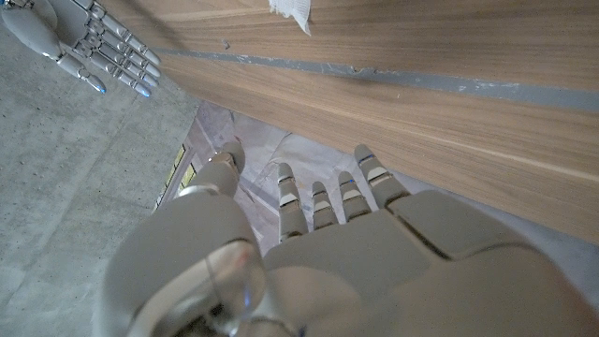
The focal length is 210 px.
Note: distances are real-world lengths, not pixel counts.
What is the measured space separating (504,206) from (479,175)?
0.096 metres

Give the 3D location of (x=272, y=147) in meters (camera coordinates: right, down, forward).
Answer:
(-0.065, -0.072, 0.607)

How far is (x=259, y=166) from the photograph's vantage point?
59.9 cm

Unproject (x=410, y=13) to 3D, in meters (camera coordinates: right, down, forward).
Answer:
(0.089, -0.113, 0.160)

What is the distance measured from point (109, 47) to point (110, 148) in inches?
19.59

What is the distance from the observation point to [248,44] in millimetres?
315

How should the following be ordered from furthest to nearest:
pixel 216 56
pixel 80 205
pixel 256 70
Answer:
1. pixel 80 205
2. pixel 216 56
3. pixel 256 70

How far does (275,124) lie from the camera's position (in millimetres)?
612

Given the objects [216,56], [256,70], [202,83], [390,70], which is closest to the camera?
[390,70]

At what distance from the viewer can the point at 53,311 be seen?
0.729 meters

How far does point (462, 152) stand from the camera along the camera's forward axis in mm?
273

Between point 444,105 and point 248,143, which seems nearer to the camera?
point 444,105

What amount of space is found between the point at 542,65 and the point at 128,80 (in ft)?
1.783

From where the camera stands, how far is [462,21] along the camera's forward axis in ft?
0.482

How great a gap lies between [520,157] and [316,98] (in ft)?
0.865

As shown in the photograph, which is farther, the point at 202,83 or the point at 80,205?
the point at 80,205

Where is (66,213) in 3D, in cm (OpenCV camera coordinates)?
(-75.5, 12.1, 69.0)

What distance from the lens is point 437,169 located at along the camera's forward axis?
13.69 inches

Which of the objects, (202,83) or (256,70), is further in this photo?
(202,83)

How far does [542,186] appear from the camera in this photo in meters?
0.252

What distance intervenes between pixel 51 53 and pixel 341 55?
409 millimetres

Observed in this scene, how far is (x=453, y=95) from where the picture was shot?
20.3 centimetres

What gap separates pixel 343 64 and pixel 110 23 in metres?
0.392
